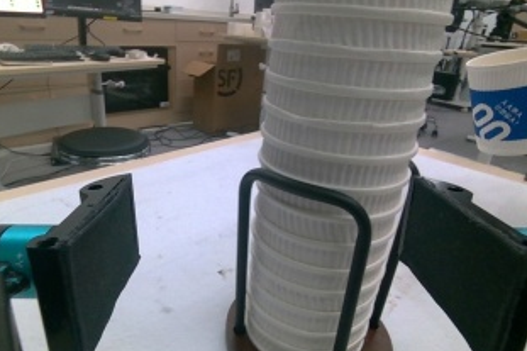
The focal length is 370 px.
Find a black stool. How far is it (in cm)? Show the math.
Position in the image: (99, 146)
Endpoints: (53, 146), (148, 146)
Span in pixels = 148 - 53 = 95 px
Physical span ≈ 30.6 cm
Depth = focal length × physical span / span in pixels = 370 × 30.6 / 95 = 119.2 cm
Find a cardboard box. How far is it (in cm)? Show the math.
Position in the image: (226, 78)
Endpoints: (225, 44), (225, 131)
Span in pixels = 131 - 44 = 87 px
Physical span ≈ 61.4 cm
Depth = focal length × physical span / span in pixels = 370 × 61.4 / 87 = 261.1 cm
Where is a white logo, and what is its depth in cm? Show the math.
Position in the image: (485, 128)
Endpoints: (473, 111), (503, 138)
Span in pixels = √((503 - 473)² + (138 - 111)²) = 40 px
Physical span ≈ 4.0 cm
Depth = focal length × physical span / span in pixels = 370 × 4.0 / 40 = 37.0 cm
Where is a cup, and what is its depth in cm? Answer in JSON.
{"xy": [510, 75], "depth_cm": 34.2}
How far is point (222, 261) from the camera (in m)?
0.32
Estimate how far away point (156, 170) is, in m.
0.51
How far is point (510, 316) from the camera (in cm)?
6.4
